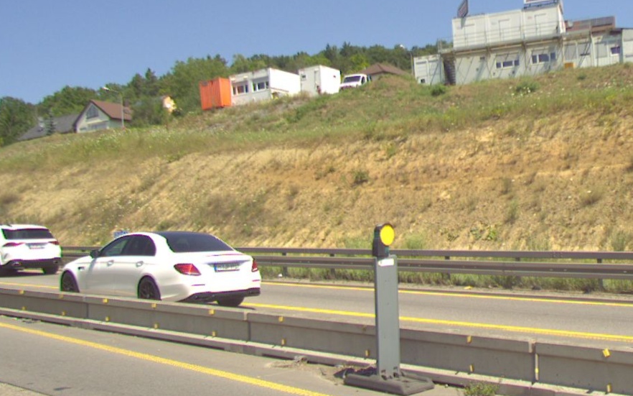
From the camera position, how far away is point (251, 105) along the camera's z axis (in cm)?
6790

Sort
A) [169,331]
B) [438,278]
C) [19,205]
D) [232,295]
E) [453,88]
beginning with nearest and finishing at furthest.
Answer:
[169,331], [232,295], [438,278], [19,205], [453,88]

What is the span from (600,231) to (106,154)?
4336 cm

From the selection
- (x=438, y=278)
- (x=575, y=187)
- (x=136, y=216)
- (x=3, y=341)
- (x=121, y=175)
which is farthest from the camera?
(x=121, y=175)

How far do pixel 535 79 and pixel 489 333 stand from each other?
4019 centimetres

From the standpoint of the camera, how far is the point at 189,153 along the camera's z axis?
154 ft

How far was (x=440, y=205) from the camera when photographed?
24.7 m

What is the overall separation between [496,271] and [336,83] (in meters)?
53.7

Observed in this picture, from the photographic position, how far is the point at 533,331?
990 centimetres

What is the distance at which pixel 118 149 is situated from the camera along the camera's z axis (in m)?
55.3

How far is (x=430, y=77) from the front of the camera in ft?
199

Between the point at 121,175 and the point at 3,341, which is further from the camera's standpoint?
the point at 121,175

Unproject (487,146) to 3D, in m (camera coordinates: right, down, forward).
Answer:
(6.65, -1.96, 27.29)

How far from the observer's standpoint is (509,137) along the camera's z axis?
27154 mm

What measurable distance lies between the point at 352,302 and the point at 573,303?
451 cm

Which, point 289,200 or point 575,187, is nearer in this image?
point 575,187

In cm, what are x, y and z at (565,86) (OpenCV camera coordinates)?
(1594, -700, 4426)

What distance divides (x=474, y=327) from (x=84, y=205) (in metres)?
39.2

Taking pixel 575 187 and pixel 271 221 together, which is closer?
pixel 575 187

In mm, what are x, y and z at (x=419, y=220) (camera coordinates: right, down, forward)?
(3580, 743, 24649)

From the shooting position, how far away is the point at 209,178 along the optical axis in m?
40.0

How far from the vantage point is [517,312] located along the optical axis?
40.4 ft

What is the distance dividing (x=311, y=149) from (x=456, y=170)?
11.2 metres
